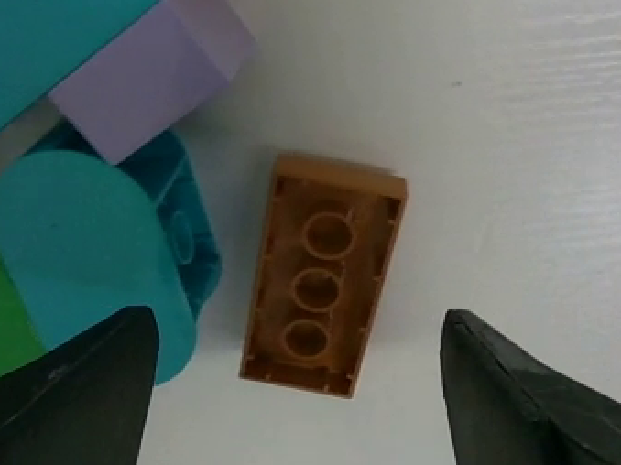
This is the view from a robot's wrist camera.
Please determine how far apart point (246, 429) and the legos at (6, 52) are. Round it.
Approx. 13 centimetres.
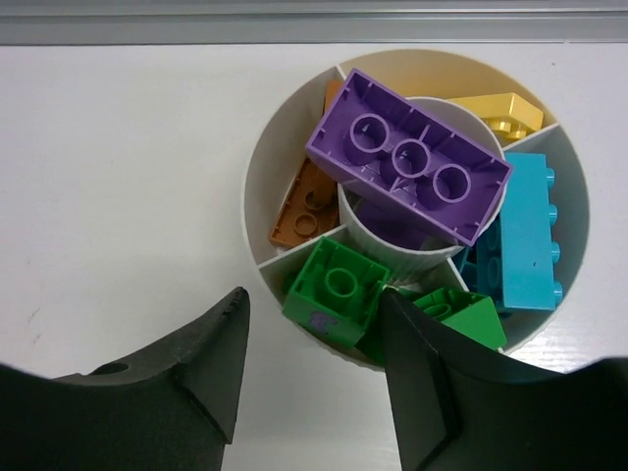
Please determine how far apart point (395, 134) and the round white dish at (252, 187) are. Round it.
Approx. 7 centimetres.
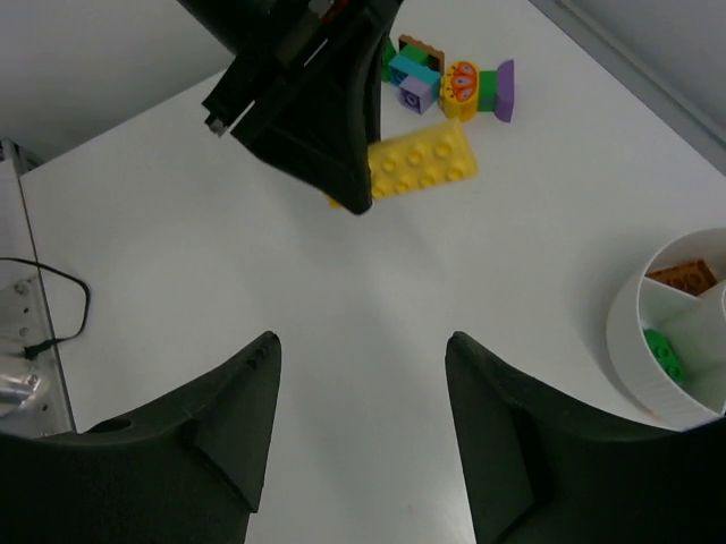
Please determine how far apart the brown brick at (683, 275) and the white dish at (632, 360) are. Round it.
Approx. 10 centimetres.
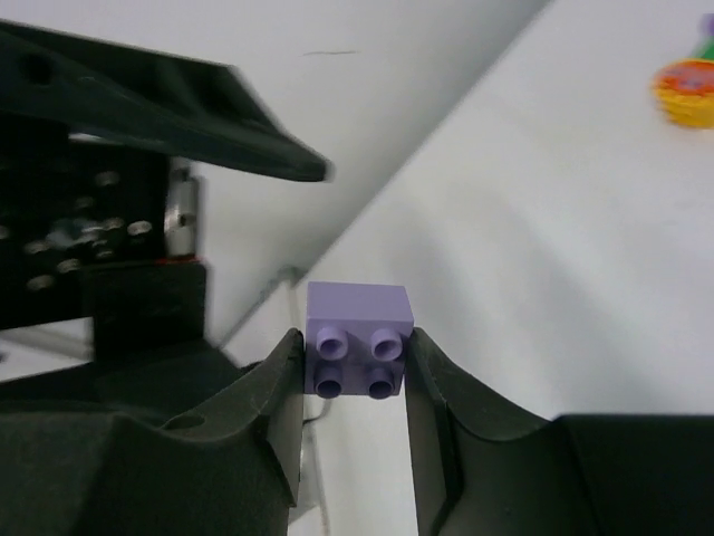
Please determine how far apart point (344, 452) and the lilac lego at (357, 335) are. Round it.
Approx. 44 centimetres.
